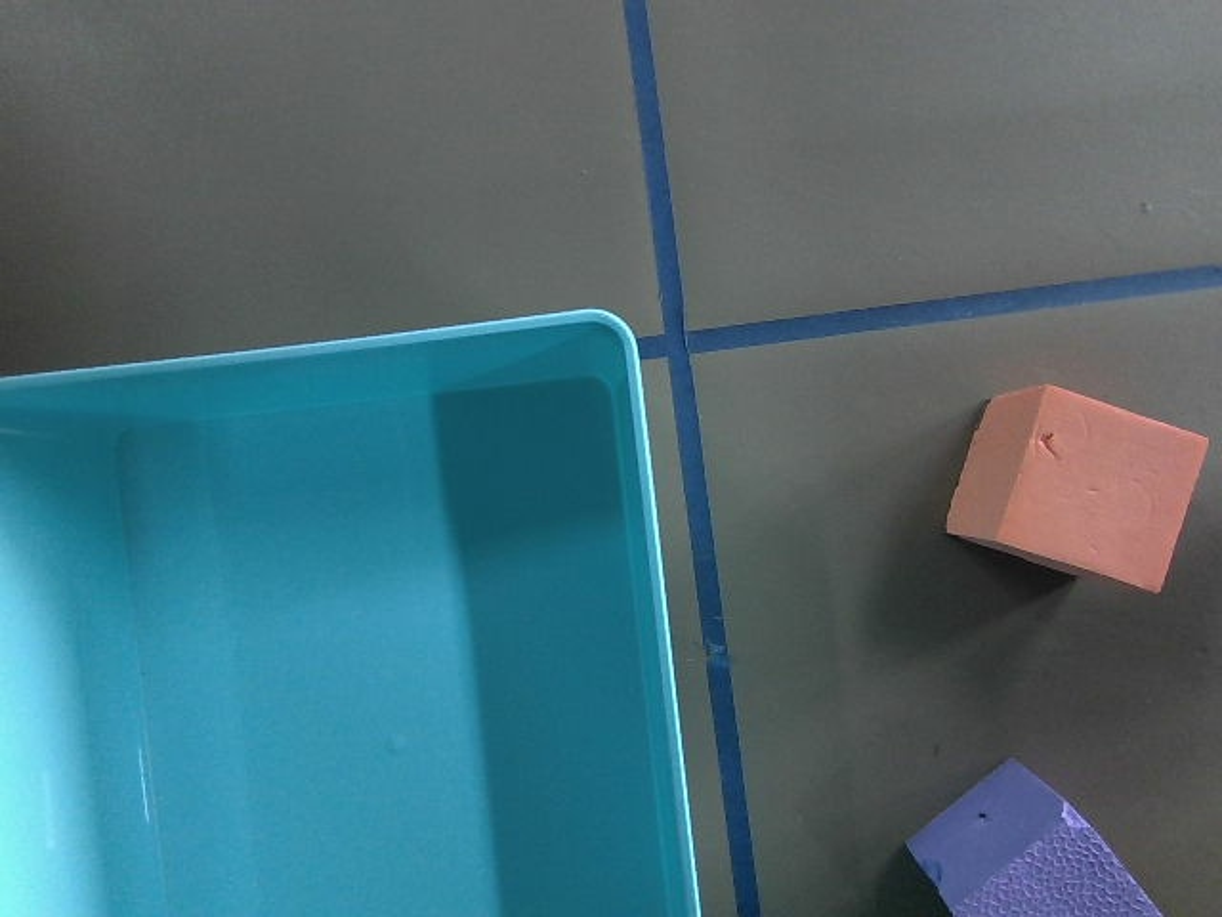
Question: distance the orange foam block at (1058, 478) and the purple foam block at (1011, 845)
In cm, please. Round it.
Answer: 14 centimetres

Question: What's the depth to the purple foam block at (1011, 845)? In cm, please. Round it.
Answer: 34 centimetres

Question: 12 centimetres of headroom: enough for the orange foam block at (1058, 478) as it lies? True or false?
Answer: true

